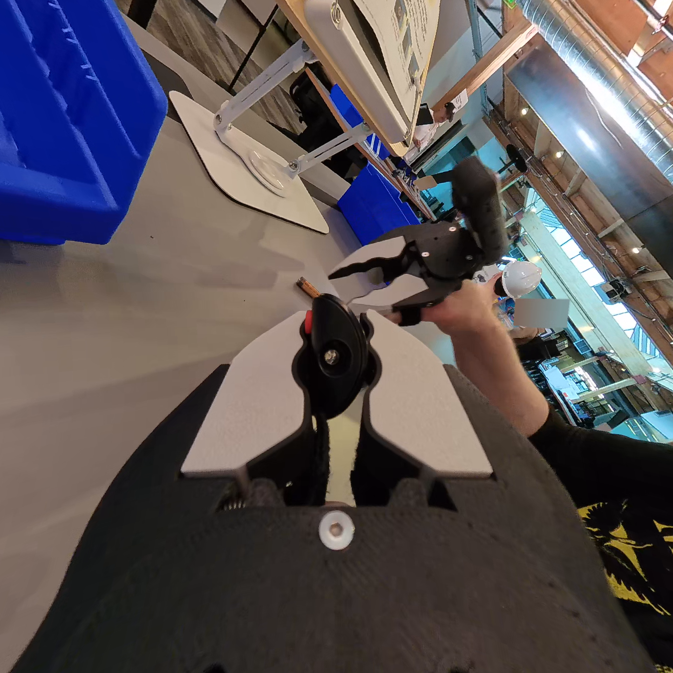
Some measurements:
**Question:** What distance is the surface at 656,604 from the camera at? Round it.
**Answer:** 10 in

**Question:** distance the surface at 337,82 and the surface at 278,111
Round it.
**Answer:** 170 in

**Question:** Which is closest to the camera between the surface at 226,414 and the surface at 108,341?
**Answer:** The surface at 226,414

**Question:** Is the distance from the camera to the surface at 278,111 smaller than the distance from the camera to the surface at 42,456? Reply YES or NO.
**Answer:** NO

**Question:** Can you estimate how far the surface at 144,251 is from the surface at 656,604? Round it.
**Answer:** 20 in

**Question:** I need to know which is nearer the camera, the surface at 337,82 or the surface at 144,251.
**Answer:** The surface at 144,251

